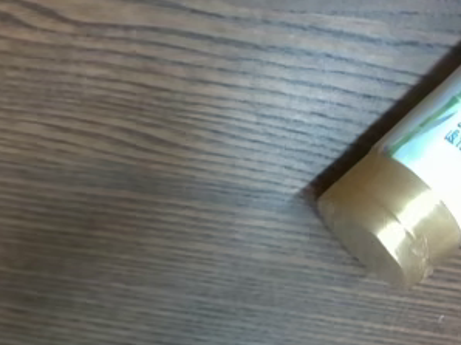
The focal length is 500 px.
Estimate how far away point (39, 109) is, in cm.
21.3
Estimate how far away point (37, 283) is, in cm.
22.6
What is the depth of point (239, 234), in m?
0.22
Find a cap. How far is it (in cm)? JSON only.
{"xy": [390, 220], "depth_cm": 17.0}
